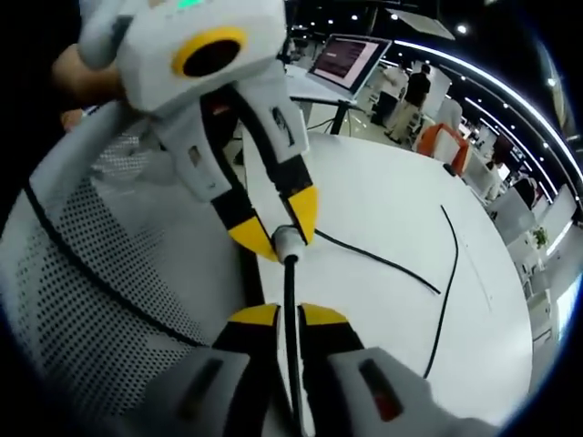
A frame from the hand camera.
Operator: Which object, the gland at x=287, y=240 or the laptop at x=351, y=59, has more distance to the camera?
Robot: That would be the laptop.
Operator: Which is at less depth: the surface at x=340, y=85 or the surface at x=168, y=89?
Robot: The nearer one is the surface at x=168, y=89.
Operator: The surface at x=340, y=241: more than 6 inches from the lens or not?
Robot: Yes
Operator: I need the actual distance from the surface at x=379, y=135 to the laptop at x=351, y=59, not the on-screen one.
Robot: The distance is about 133.2 inches.
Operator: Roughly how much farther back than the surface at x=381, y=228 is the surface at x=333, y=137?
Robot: Estimated 9.8 inches.
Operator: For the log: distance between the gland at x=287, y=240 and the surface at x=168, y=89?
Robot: Around 4.7 inches.
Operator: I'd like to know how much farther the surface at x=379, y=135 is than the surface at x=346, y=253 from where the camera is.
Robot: 115.1 inches.
